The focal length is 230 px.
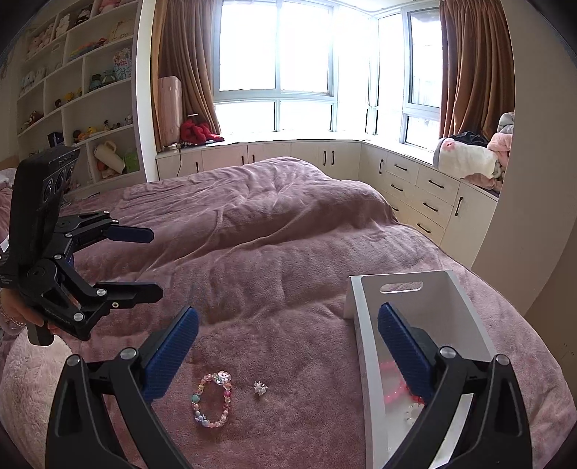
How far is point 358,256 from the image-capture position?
0.476m

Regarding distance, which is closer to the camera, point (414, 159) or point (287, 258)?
point (287, 258)

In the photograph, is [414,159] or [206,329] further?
[414,159]

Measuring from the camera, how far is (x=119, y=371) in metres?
0.051

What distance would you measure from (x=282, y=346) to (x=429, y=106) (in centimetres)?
235.5

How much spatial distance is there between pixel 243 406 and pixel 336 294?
0.260 metres

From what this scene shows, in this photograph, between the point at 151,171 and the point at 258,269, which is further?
the point at 151,171

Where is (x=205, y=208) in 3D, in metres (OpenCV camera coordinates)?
(-0.279, -0.089, 0.721)

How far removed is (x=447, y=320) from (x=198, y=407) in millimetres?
400

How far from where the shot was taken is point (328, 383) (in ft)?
0.857

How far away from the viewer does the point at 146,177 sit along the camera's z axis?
3.786ft

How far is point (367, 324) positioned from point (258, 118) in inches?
91.39

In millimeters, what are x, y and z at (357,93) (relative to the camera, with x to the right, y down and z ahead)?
(840, -1740, 2280)

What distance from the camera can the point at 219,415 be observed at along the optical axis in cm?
21.7

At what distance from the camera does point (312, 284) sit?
1.376 feet

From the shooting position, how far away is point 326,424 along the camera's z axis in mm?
206

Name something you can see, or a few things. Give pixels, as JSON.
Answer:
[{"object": "multicoloured bead bracelet", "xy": [212, 401]}, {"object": "white box", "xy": [362, 349]}]

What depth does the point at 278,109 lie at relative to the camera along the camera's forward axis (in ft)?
6.905
